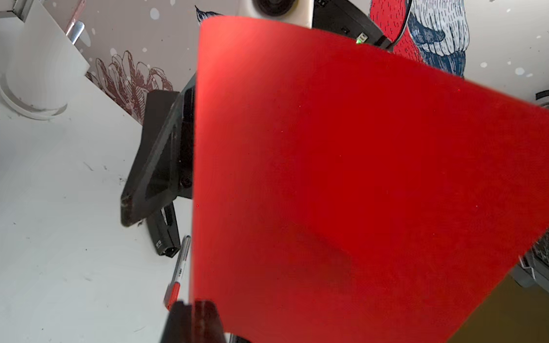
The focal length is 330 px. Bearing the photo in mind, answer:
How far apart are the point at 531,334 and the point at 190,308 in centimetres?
118.5

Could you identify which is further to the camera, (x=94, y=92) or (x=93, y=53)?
(x=93, y=53)

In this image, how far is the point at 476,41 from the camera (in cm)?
71.0

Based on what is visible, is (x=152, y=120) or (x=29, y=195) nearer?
(x=152, y=120)

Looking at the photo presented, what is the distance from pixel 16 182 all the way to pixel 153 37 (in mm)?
446

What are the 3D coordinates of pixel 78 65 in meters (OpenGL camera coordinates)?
(-0.310, 0.155, -0.452)

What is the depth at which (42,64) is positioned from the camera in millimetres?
425

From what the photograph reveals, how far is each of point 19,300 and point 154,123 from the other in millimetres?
318

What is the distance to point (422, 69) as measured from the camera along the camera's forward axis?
102mm

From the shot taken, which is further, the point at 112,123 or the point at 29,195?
the point at 112,123

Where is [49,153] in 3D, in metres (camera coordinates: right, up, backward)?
(-0.366, 0.025, -0.470)

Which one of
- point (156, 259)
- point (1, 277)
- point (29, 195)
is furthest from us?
point (156, 259)

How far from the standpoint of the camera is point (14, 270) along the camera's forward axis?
0.339 meters

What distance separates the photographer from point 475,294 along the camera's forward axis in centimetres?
12.8

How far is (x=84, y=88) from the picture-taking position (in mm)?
642

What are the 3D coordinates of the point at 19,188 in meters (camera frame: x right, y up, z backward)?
(-0.355, -0.026, -0.397)

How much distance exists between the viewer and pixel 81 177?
1.618ft

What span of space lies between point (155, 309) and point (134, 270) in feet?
0.194

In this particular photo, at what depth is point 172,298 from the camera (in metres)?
0.485

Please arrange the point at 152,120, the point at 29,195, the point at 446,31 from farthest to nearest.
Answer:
the point at 446,31, the point at 29,195, the point at 152,120

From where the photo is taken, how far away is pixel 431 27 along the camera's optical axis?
0.700 meters

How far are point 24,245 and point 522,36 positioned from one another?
0.892 meters

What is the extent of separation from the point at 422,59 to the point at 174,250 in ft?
1.954
